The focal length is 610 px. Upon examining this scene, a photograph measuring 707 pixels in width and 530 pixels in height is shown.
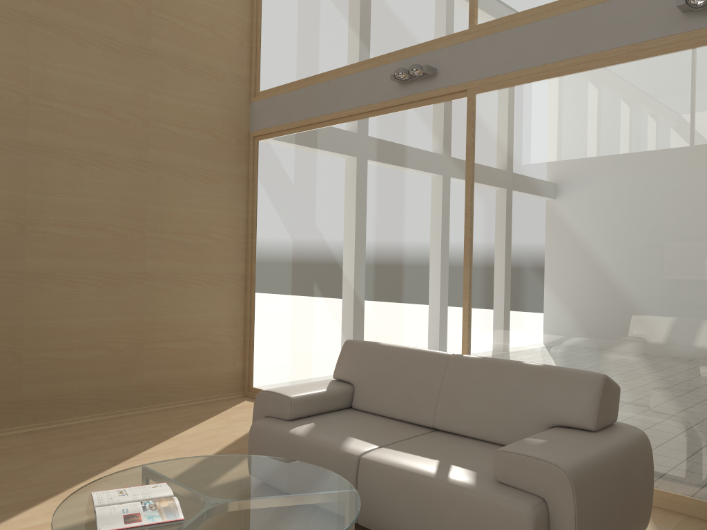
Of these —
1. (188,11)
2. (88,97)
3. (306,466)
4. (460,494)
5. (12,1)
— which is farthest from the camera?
(188,11)

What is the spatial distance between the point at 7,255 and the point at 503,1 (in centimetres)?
410

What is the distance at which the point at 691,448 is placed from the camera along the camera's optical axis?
339 centimetres

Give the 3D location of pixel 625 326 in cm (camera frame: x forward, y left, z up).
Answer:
(365, -162, -37)

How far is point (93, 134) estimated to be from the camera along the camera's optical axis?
5123 millimetres

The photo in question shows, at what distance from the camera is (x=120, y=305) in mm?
5309

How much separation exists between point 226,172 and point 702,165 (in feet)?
13.8

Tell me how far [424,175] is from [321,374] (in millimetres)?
2025

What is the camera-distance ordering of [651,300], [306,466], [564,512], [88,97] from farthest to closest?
1. [88,97]
2. [651,300]
3. [306,466]
4. [564,512]

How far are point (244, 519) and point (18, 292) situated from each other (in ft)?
10.9

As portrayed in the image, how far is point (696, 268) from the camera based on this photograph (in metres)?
3.39

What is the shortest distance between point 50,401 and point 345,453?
9.90 feet

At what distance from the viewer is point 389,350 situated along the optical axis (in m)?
3.86

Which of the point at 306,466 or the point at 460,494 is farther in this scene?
the point at 306,466

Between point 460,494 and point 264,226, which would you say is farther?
point 264,226

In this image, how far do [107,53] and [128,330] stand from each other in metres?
2.38

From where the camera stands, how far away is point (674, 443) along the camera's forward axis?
3451 mm

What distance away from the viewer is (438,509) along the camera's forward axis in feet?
8.66

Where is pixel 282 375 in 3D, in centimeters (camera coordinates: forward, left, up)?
(589, 69, -106)

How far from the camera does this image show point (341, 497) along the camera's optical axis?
8.37 ft

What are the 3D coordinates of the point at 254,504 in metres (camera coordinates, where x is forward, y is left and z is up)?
(2.46, 0.40, -0.96)

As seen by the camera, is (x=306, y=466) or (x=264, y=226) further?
(x=264, y=226)

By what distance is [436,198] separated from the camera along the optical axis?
4.66 metres
